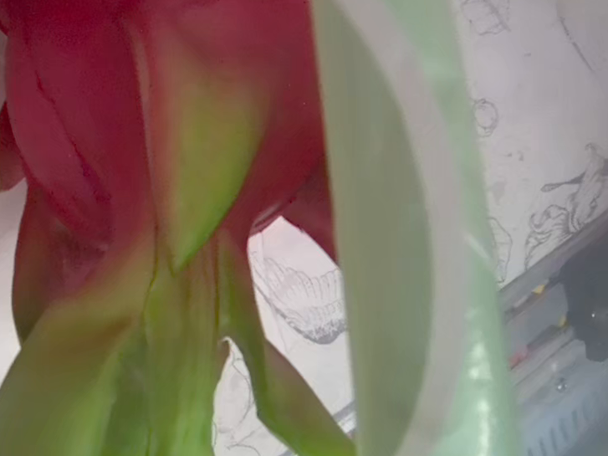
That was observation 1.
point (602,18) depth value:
436 mm
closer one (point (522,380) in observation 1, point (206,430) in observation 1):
point (206,430) in observation 1
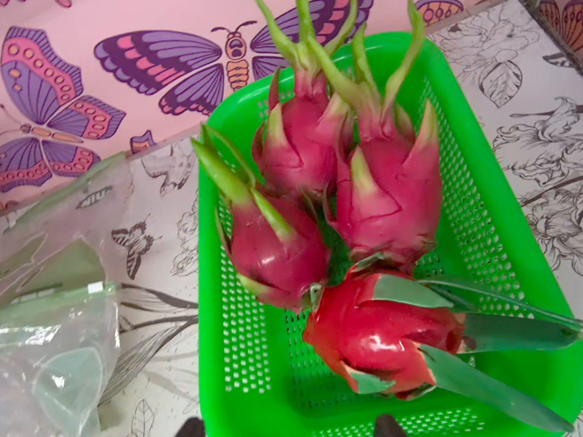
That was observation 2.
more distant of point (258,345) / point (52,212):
point (52,212)
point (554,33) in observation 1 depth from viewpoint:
413 mm
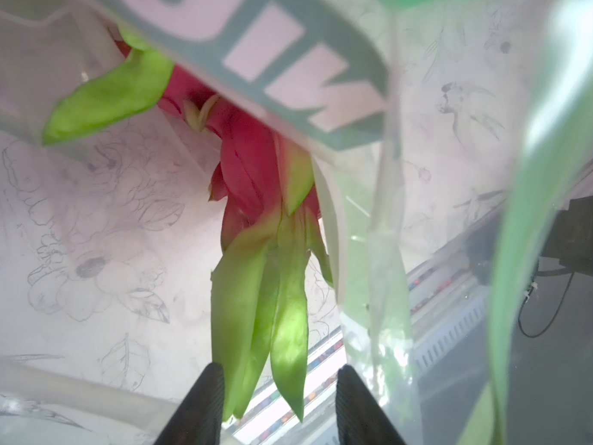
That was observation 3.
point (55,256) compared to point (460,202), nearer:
point (55,256)
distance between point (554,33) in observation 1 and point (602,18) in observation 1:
42 mm
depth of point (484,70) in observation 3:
417 mm
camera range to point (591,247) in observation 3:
353 mm
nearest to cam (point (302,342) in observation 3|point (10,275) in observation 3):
point (302,342) in observation 3
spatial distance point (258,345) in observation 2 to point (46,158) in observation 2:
521 mm
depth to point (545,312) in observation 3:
523 mm
